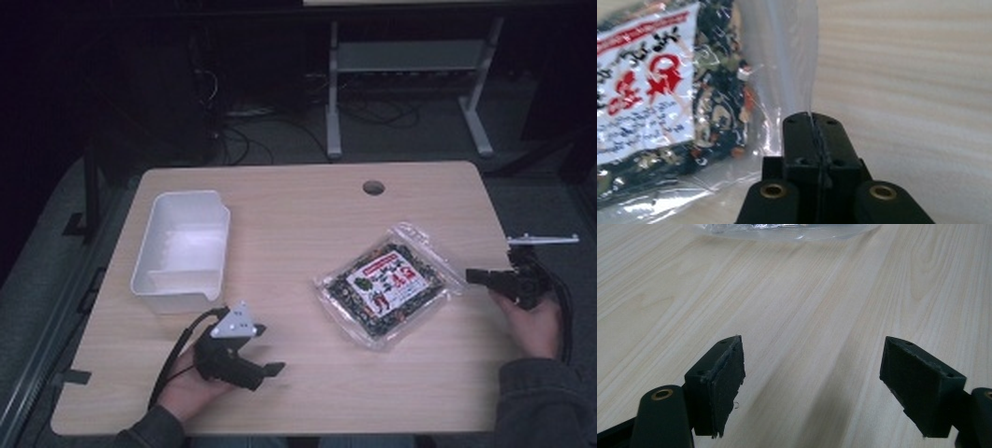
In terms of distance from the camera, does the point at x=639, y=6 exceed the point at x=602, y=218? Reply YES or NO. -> YES
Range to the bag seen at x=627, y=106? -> 17.4 centimeters
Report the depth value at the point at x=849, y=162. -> 7.9 centimeters
